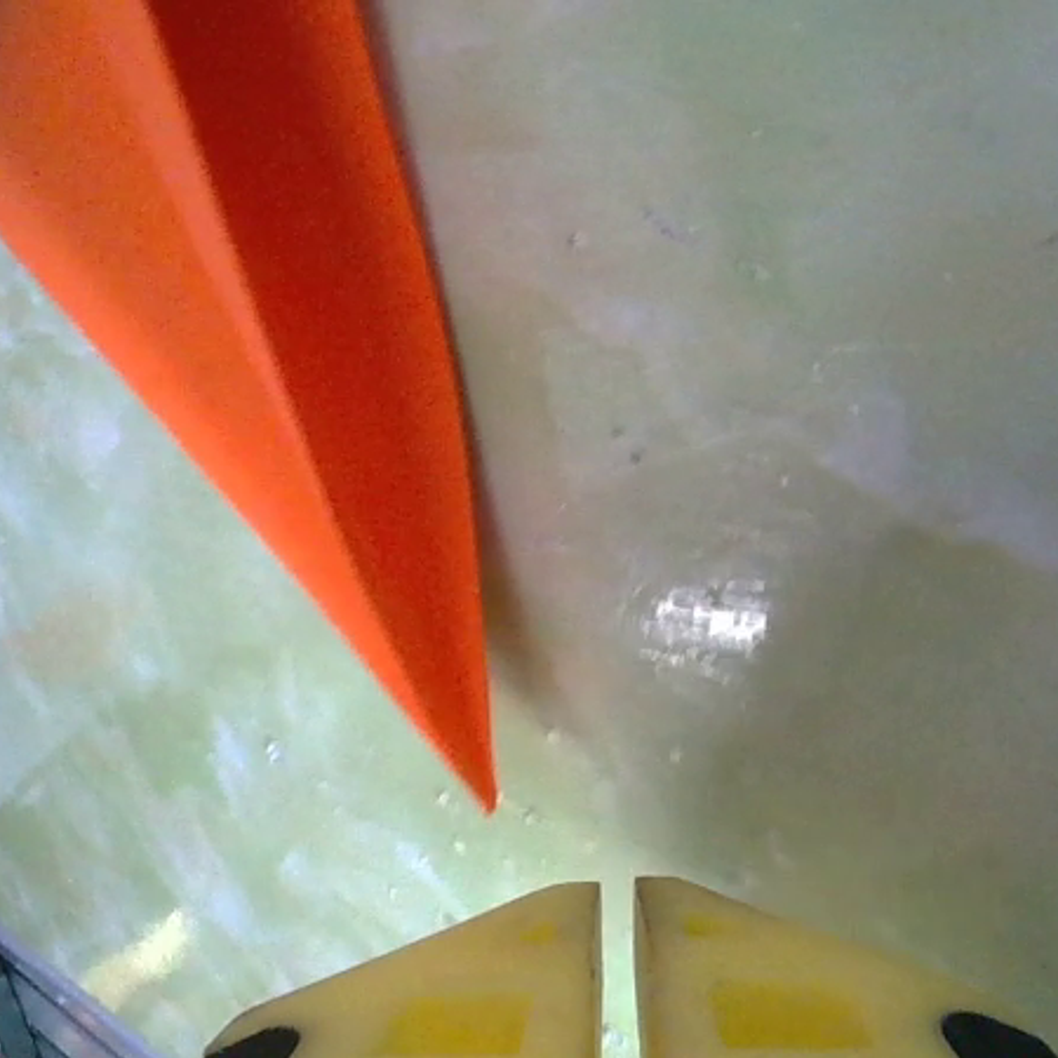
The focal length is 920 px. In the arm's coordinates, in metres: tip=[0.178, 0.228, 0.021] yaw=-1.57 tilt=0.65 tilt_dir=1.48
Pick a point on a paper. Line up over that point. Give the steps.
Paper: at (290, 306)
Going straight down, the gripper lands at: (678, 864)
Gap right in the image ~ -0.042 m
Gap up in the image ~ 0.060 m
Image right, in the arm's axes = (cos(yaw), sin(yaw)) = (cos(-1.57), sin(-1.57)) = (0.001, -1.000)
Image up, in the arm's axes = (-sin(yaw), cos(yaw)) = (1.000, 0.001)
Move = gap right * image right + gap up * image up = -0.042 * (0.001, -1.000) + 0.060 * (1.000, 0.001) = (0.060, 0.042) m
New position = tip + move = (0.178, 0.228) + (0.060, 0.042) = (0.238, 0.270) m
Distance to move = sqrt(0.060**2 + 0.042**2) = 0.073 m
Lined up already (within 0.02 m)? 0.073 >= 0.02, so no
